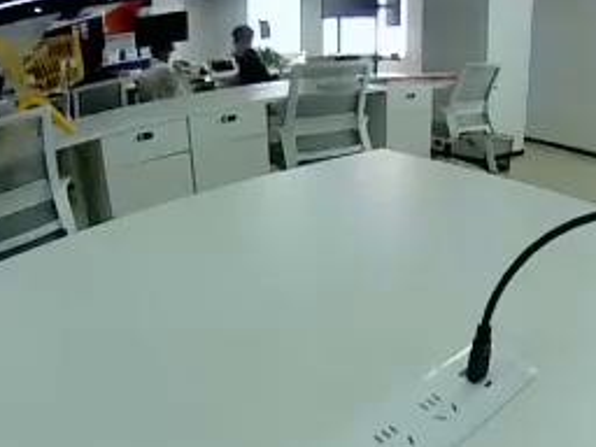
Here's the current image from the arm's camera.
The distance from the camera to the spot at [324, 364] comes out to 0.35 metres.
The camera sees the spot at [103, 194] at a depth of 2.06 metres.
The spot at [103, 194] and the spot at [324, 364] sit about 1.93 metres from each other.
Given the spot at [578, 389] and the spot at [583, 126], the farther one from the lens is the spot at [583, 126].
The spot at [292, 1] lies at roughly 6.65 metres from the camera.
